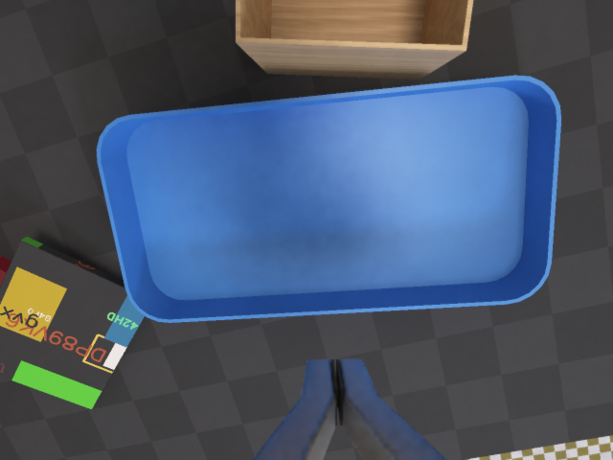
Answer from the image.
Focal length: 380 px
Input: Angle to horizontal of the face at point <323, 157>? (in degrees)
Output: 0
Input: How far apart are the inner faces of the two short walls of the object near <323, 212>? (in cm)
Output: 30.6
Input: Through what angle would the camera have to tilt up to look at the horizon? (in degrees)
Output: 75
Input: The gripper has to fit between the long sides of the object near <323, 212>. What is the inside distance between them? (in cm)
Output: 15.0
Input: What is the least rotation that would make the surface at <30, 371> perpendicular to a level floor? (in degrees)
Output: 80
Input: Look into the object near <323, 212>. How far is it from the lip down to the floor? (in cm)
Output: 3.5
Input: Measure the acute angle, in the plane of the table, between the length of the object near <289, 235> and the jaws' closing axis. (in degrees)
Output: 5
